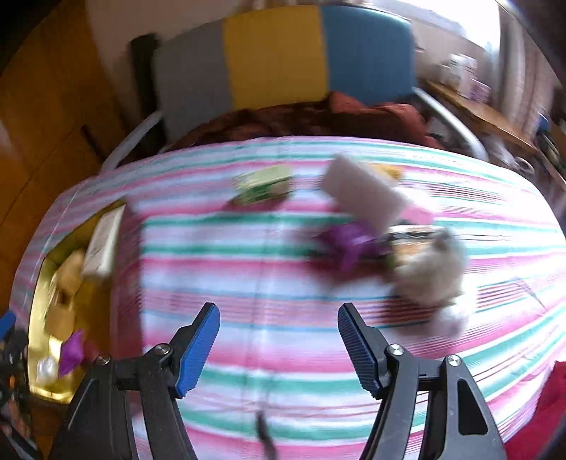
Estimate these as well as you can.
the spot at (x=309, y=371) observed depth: 163 millimeters
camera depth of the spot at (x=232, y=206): 282 millimeters
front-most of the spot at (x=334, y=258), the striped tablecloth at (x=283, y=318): The striped tablecloth at (x=283, y=318)
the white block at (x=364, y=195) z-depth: 209 millimeters
